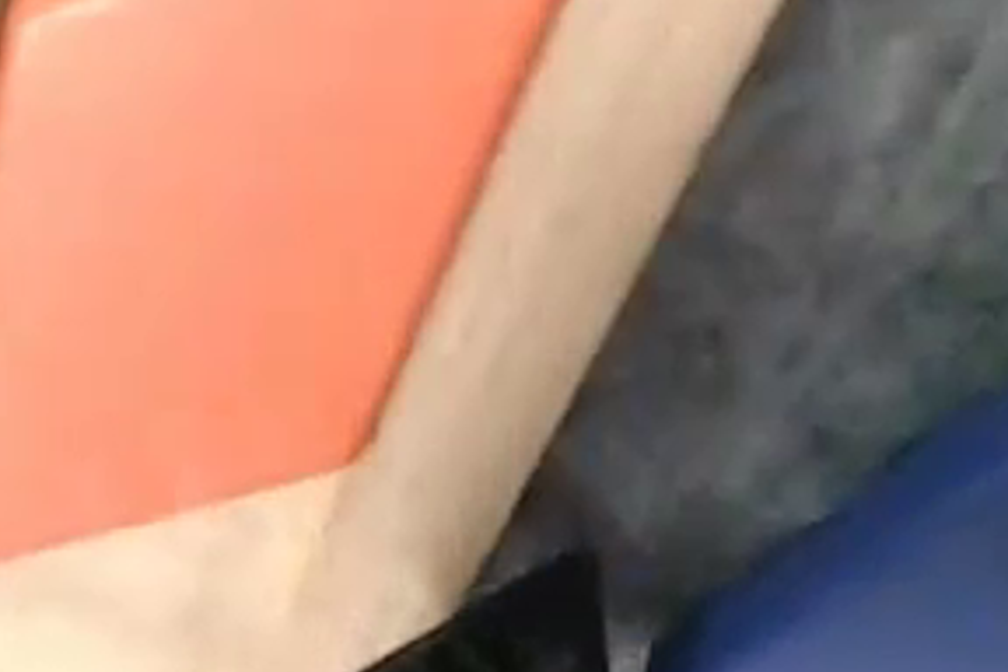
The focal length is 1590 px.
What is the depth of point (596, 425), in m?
0.103
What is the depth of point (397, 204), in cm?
9.2
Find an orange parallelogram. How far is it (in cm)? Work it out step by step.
Pixel: (229, 190)
Edges: (0, 26), (460, 225)
Apparent size = sqrt((460 - 0)^2 + (225 - 26)^2) = 501 px
Physical size: about 2.7 cm
Depth = focal length * physical size / apparent size = 1590 * 2.7 / 501 = 8.6 cm
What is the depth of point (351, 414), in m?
0.103
